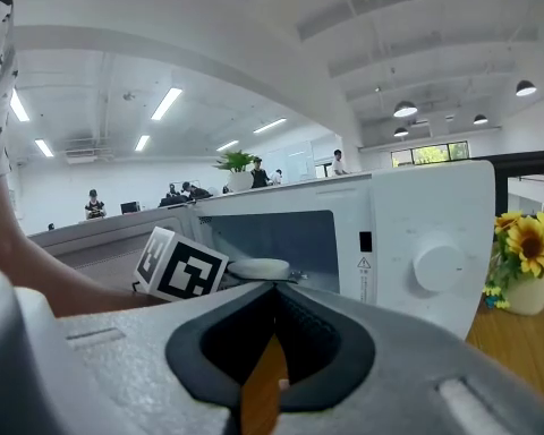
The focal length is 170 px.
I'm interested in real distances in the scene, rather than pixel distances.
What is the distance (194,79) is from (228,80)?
207.3 centimetres

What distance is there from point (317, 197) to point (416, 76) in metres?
5.325

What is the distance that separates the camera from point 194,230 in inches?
13.63

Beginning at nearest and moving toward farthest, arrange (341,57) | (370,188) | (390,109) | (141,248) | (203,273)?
(370,188) < (203,273) < (141,248) < (341,57) < (390,109)

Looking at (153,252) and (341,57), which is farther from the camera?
(341,57)

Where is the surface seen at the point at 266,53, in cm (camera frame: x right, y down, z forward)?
(-8.3, -199.1, 156.4)

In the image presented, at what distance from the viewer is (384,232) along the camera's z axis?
4.88 inches

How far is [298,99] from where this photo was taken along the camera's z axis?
6.914 ft

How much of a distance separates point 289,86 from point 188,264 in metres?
2.544

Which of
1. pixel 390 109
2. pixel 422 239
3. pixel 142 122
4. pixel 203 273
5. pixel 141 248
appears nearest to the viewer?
pixel 422 239

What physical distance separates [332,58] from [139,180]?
5842mm

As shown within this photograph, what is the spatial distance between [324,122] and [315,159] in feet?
5.554

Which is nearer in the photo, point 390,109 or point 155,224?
point 155,224

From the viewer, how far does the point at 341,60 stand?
2.652 metres

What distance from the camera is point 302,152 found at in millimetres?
4703

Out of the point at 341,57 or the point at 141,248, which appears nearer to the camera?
the point at 141,248

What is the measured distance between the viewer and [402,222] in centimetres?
11.2

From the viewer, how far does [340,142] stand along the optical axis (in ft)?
13.980

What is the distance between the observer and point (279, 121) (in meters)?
4.412

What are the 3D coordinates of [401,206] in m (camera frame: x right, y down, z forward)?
(0.098, -0.006, 0.110)

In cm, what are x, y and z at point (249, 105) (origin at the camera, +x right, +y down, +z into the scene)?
(-60.6, -291.7, 394.2)

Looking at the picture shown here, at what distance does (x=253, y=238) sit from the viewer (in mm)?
506

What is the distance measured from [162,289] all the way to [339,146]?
5.059 m
